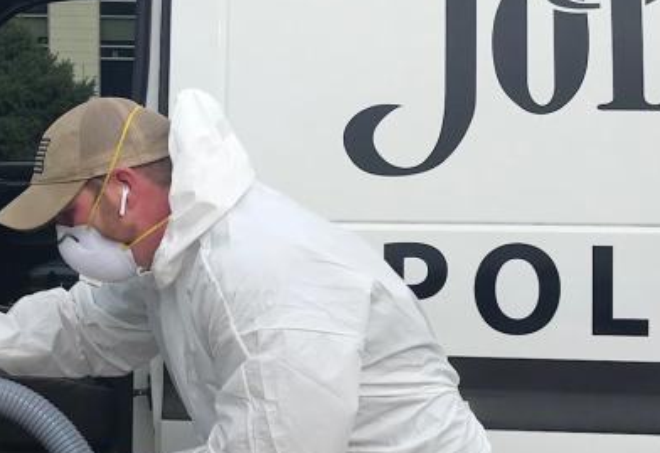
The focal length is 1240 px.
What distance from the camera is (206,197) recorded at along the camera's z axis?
1.95 m

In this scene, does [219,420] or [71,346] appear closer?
[219,420]

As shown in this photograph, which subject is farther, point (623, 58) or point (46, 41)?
point (46, 41)

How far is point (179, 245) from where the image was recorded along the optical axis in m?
1.97

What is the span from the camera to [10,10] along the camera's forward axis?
3.85 meters

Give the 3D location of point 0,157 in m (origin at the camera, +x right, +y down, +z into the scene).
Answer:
(-1.17, -0.24, 4.42)

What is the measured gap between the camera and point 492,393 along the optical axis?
232 cm

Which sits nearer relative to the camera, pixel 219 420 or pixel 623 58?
pixel 219 420

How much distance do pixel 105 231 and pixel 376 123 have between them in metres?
0.58

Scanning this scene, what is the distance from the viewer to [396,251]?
2.31 metres

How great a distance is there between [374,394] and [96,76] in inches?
87.5

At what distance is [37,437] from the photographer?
2.29 m

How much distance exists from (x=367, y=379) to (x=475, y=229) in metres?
0.45

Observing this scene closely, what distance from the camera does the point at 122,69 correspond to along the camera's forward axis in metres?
3.23

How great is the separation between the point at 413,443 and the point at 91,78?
2389 millimetres

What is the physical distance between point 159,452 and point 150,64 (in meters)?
0.76

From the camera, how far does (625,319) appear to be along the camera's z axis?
229 centimetres

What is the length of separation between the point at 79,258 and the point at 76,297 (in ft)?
1.26

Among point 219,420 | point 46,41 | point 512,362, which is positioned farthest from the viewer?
point 46,41

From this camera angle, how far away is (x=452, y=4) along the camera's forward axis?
238 cm

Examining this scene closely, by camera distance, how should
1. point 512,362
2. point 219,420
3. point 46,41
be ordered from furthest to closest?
point 46,41 > point 512,362 > point 219,420

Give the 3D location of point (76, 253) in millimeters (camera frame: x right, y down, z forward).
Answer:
(-422, 45, 2060)

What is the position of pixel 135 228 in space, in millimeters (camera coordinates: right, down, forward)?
(-319, 3, 2033)
